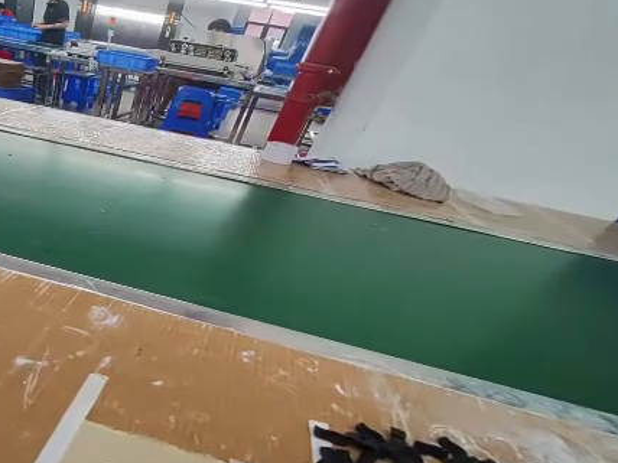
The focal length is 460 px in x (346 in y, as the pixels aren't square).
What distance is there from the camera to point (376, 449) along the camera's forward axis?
1.246 feet

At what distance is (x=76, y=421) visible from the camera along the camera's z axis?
28.6 cm

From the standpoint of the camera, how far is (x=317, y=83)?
2.01 meters

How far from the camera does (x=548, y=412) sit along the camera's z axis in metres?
0.54

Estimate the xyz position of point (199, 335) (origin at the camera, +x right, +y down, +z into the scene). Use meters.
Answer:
(-0.099, 0.131, 0.435)

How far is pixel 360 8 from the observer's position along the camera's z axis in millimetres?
1979

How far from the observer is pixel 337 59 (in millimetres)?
2019

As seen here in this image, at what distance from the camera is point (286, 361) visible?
447mm

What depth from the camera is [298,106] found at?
79.43 inches

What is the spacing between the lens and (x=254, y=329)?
1.597ft

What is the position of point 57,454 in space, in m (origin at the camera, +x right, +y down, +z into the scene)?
(-0.153, 0.193, 0.257)
